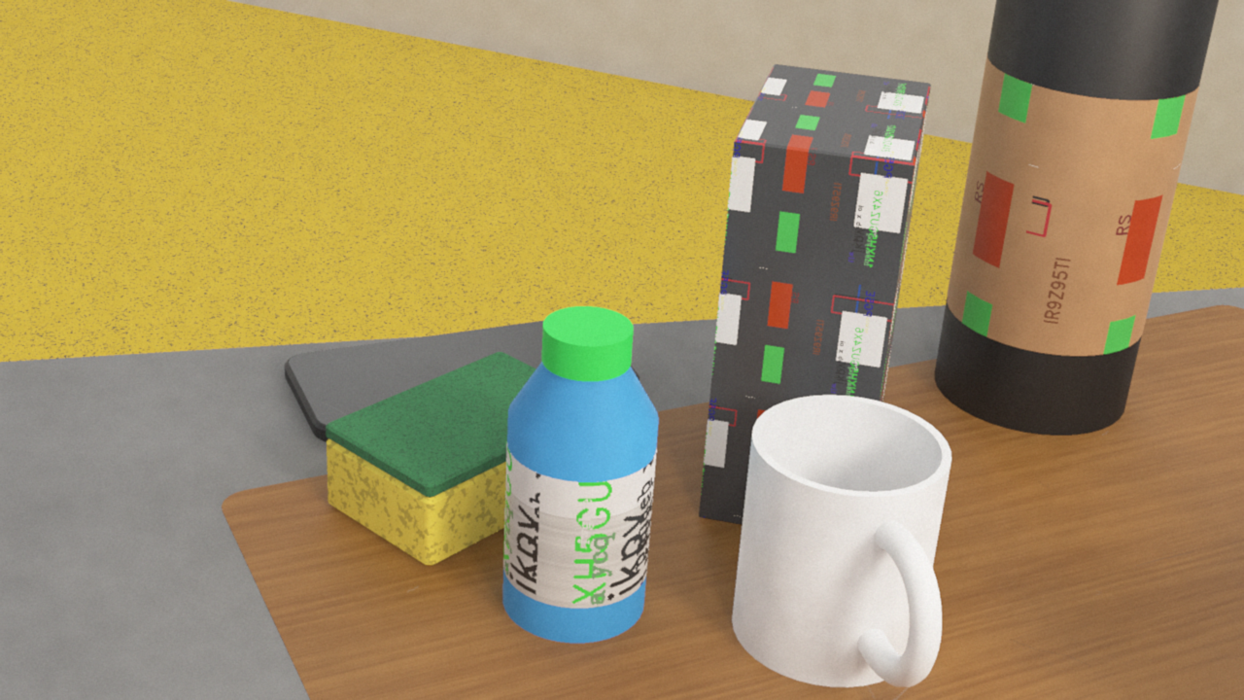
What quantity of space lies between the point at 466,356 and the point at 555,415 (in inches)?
8.23

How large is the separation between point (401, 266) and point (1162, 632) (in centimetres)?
259.5

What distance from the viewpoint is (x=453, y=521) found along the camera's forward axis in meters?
0.595

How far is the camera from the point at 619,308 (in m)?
2.984

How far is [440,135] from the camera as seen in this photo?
3.756 meters

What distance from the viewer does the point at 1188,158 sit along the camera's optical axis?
3731 millimetres

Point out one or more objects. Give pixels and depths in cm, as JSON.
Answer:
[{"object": "sponge", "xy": [430, 459], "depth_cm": 59.4}, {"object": "mug", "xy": [842, 542], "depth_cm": 52.2}]

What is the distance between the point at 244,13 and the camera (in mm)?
4557

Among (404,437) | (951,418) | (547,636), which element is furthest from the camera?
(951,418)

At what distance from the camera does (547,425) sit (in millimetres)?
529

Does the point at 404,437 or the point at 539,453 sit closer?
the point at 539,453

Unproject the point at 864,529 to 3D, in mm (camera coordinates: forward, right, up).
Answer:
(519, 78, -58)

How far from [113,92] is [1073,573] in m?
3.630

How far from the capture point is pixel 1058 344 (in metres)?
0.692

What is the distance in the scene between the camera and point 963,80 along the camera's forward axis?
12.706 feet

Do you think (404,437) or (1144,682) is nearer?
(1144,682)

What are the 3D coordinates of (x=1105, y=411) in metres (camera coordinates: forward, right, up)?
(0.716, 0.215, -0.027)

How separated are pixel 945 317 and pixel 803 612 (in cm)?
24.2
